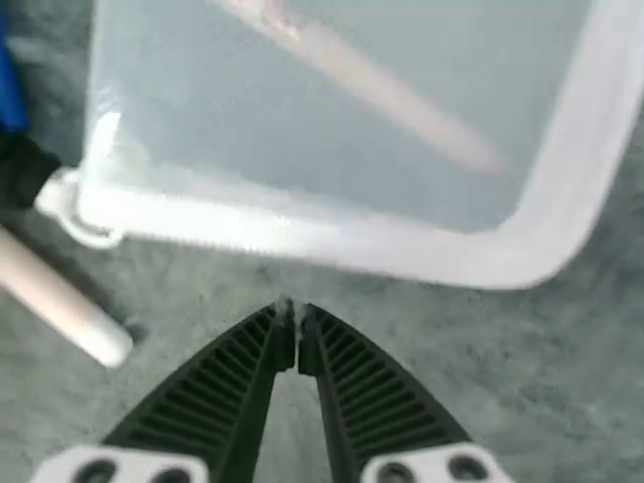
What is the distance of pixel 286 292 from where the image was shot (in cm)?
14.8

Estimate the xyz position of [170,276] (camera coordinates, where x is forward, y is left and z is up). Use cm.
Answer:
(14.8, 5.3, -1.1)

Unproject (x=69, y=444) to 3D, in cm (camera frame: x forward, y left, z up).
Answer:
(16.9, 9.7, -7.5)

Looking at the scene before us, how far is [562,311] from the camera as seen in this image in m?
0.145

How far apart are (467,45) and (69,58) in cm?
11.3

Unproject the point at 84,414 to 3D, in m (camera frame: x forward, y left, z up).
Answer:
(0.165, 0.090, -0.062)

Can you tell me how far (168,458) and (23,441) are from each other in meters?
0.136

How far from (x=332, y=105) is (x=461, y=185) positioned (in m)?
0.045

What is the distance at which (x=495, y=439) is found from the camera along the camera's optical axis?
0.522 ft

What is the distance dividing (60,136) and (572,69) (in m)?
0.150

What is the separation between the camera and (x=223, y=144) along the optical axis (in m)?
0.136

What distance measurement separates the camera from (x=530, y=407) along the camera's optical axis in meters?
0.155

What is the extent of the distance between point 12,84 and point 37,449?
5.17 inches

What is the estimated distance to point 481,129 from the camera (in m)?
0.131

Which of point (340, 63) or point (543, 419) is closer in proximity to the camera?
point (340, 63)

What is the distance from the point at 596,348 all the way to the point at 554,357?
13mm

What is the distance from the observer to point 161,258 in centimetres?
14.7

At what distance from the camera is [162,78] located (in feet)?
0.432

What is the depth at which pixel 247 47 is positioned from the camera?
0.420 ft
